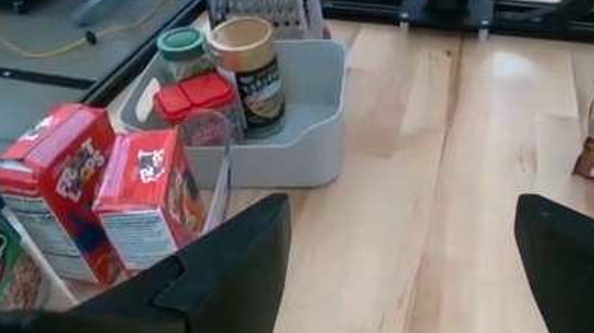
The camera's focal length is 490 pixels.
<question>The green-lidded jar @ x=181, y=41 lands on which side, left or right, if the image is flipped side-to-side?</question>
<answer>Right.</answer>
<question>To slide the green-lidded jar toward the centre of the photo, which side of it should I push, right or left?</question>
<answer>Left.</answer>
